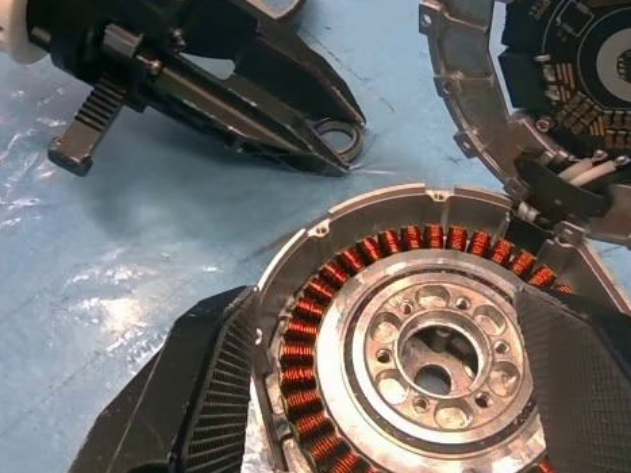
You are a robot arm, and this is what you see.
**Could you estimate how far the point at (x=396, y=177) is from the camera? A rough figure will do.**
approximately 0.19 metres

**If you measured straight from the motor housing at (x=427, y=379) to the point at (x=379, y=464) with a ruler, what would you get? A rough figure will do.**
approximately 0.03 metres

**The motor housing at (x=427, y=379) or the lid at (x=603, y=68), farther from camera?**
the motor housing

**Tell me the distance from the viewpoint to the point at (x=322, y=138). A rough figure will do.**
approximately 0.19 metres

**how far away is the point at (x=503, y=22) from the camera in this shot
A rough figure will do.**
approximately 0.12 metres

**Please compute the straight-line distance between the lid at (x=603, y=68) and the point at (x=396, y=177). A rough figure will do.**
approximately 0.09 metres

